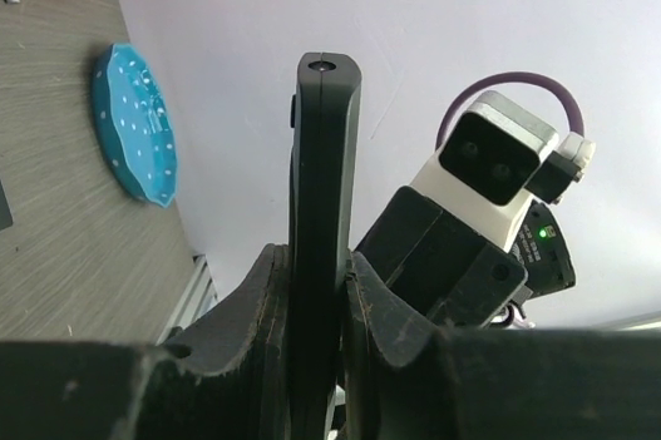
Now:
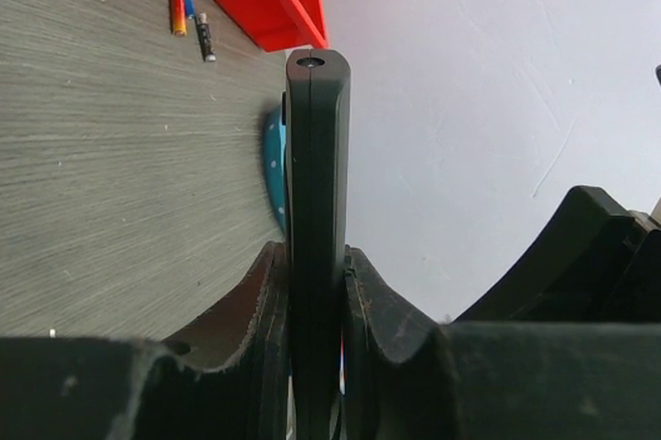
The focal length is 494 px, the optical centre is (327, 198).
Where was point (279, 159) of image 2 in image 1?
[109, 110]
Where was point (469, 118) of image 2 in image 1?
hidden
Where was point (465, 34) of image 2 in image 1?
out of view
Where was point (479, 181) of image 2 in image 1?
hidden
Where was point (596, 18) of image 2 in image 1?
out of view
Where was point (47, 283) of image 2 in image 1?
out of view
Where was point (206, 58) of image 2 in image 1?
out of view
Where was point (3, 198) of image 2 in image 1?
out of view
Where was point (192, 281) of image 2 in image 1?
[8, 248]
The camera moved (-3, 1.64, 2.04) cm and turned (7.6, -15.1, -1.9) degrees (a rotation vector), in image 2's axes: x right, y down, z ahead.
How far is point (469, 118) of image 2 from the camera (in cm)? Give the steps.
Same point in image 1: hidden, so can't triangulate
Estimated depth ≈ 70.4 cm
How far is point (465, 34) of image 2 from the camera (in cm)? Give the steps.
Same point in image 1: out of view, so can't triangulate
Estimated depth ≈ 69.2 cm
